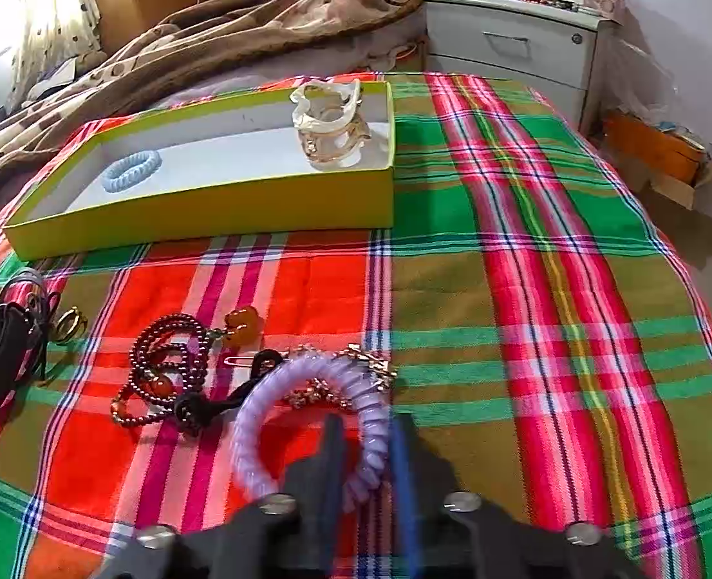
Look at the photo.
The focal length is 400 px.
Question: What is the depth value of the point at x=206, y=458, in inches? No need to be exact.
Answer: Close to 5 inches.

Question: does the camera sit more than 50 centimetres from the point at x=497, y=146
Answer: nope

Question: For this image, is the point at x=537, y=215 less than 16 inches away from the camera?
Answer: yep

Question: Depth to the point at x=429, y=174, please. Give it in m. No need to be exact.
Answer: About 0.23 metres from the camera.

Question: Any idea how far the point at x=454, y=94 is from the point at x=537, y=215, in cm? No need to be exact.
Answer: approx 19 centimetres

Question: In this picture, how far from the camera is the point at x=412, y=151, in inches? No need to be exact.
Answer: Maybe 10 inches.

